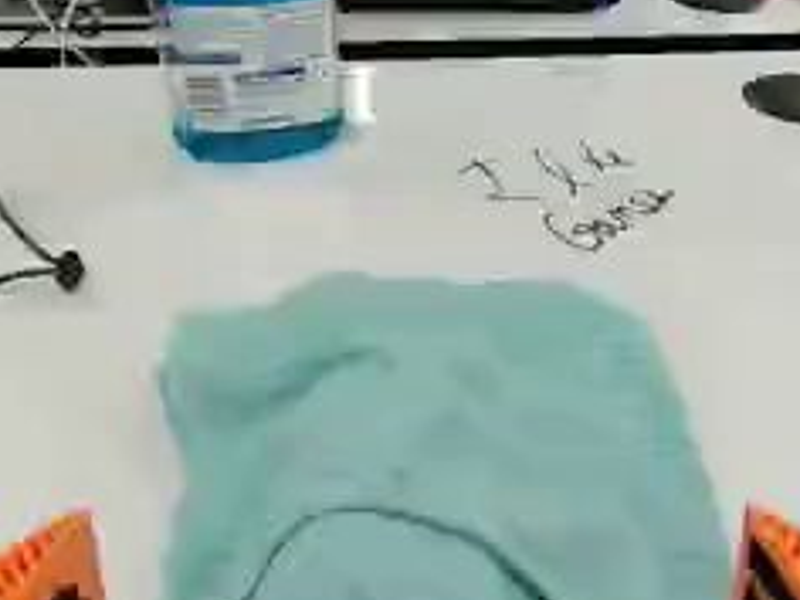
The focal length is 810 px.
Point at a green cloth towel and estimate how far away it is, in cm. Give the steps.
Position in the image: (425, 459)
Edge pixels: (173, 524), (695, 461)
Size in the image = √((695 - 173)² + (524 - 461)²) = 526 px
Real size ≈ 18.8 cm
Distance from the camera = focal length × real size / size in the image = 810 × 18.8 / 526 = 29.0 cm
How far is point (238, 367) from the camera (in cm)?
30.9
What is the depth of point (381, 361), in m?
0.298
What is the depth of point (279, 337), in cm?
32.0
